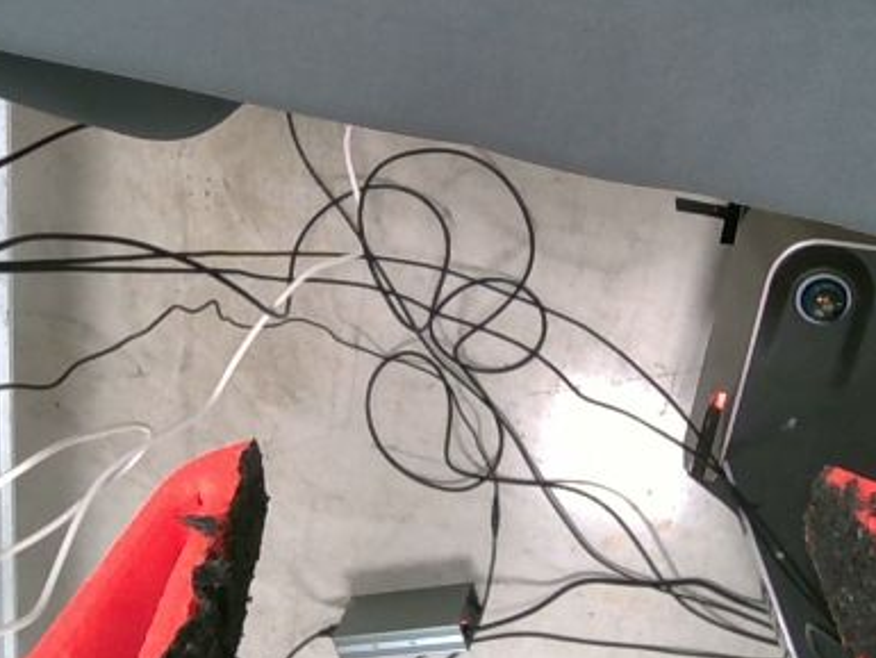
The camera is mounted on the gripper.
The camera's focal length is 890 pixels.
1. What's the depth to the small grey box?
~1.36 m.
2. Length of the small grey box (longest side)?
~0.23 m.
3. For a two-finger grasp, how wide is the small grey box?
~0.10 m.
